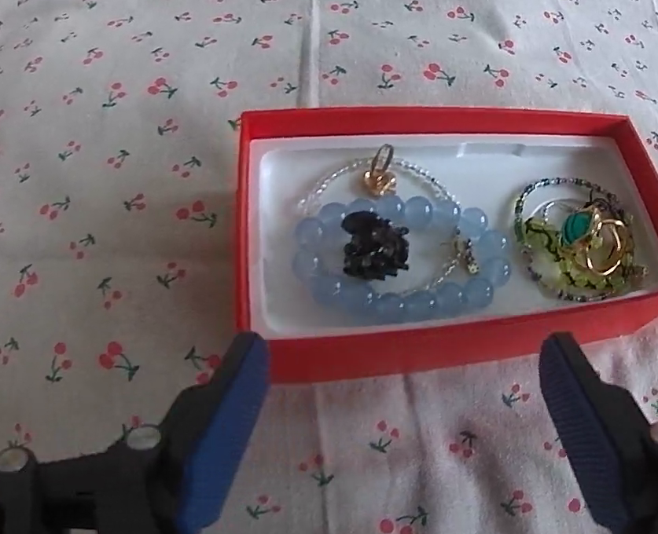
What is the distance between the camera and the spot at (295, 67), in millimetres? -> The spot at (295, 67) sits about 257 millimetres away.
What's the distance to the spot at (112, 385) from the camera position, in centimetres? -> Estimated at 17.9 centimetres.
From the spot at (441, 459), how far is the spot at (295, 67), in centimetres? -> Roughly 21.4 centimetres.
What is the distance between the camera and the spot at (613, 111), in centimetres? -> I'd say 24.9 centimetres.
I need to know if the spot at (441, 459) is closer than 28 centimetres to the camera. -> Yes.
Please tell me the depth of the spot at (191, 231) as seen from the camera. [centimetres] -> 21.2 centimetres, roughly.
